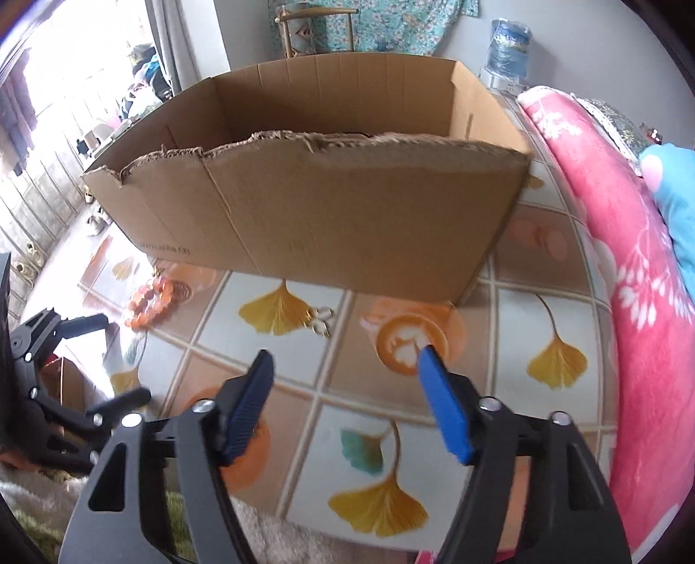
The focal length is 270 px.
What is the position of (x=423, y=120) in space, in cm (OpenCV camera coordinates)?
(9.0, -18.8, 25.0)

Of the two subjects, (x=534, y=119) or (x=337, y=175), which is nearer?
(x=337, y=175)

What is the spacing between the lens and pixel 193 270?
0.204m

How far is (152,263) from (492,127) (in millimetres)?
297

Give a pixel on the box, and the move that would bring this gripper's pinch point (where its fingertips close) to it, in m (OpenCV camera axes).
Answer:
(313,208), offset (-0.016, -0.073, -0.009)

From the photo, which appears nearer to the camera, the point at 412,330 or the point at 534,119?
the point at 412,330

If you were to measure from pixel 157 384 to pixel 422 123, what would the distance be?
357 mm

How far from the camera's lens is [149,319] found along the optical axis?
181 millimetres

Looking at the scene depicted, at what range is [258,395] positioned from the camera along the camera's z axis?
0.297 feet

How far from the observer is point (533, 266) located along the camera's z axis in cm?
17.2

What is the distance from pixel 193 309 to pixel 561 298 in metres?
0.283

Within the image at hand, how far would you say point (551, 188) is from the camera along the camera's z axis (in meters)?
0.216

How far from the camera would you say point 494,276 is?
0.572 feet

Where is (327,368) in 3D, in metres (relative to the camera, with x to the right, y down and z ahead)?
(-0.010, 0.048, 0.154)

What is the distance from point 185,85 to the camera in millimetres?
1085

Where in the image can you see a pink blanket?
(630, 260)

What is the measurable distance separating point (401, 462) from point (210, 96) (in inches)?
16.52

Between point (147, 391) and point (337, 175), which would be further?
point (147, 391)

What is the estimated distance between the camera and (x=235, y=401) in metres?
0.075
